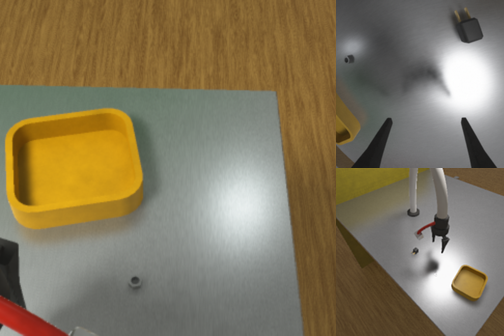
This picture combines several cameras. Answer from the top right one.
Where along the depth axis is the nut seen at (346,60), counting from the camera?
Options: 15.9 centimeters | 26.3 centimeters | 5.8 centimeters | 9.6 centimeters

15.9 centimeters

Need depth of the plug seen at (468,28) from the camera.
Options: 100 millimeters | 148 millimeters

100 millimeters

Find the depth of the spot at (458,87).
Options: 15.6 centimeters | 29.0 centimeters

15.6 centimeters

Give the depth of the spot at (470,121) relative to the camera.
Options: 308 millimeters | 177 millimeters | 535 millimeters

177 millimeters

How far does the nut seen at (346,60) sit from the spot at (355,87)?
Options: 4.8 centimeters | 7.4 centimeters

4.8 centimeters

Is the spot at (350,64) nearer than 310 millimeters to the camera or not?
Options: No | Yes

Yes

